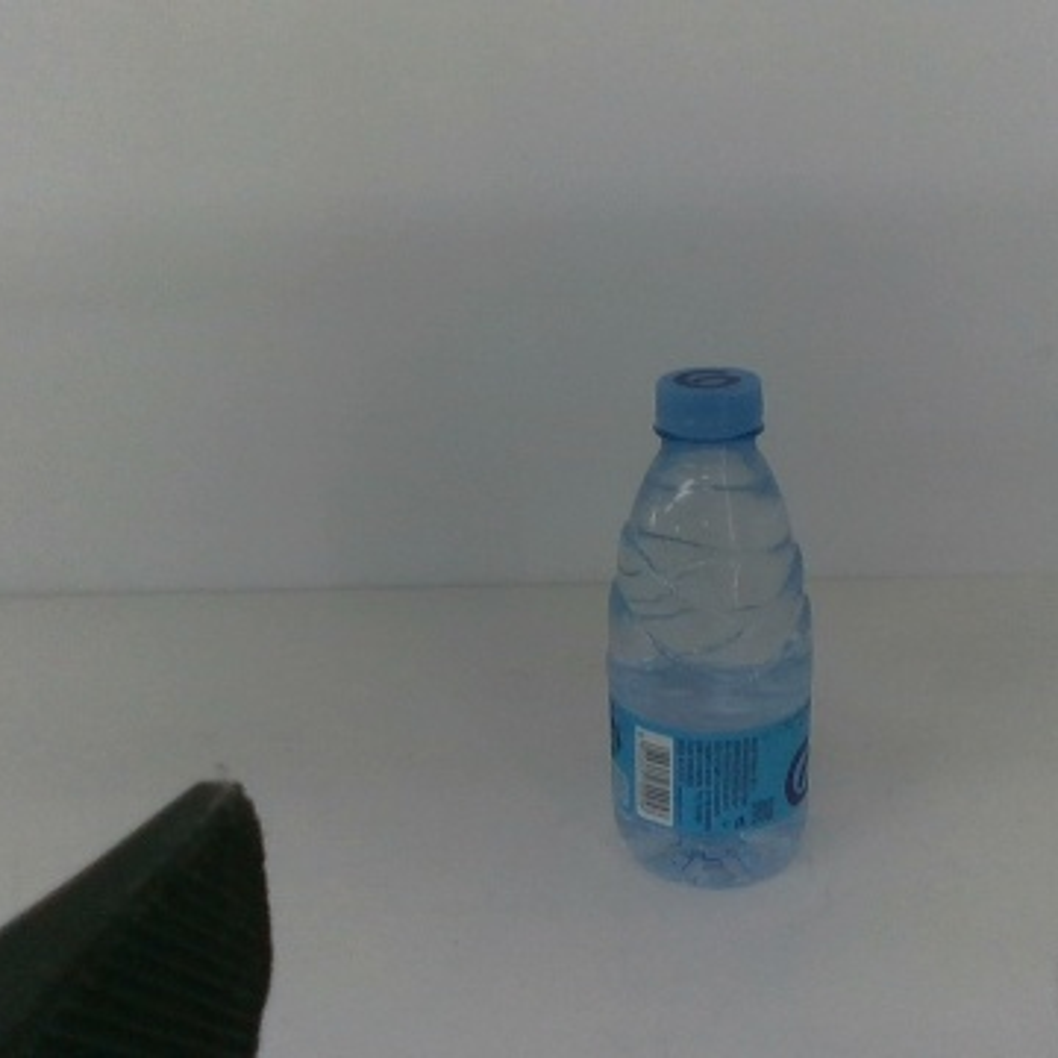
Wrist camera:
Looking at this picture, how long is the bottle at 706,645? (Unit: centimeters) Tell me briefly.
16.3 centimetres.
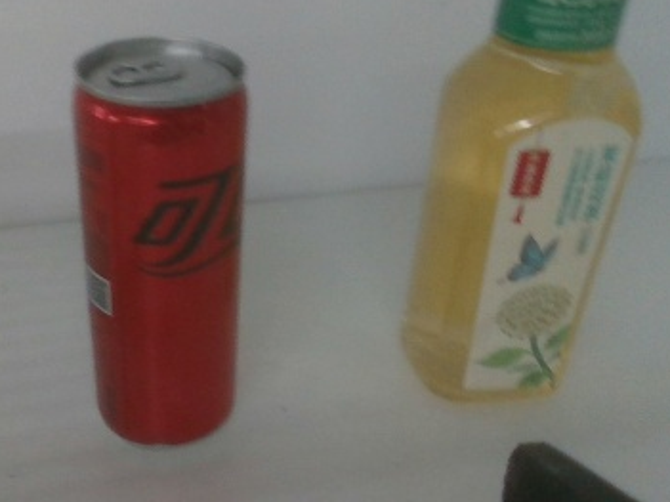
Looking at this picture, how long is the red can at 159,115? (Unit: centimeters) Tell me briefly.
14.6 centimetres.
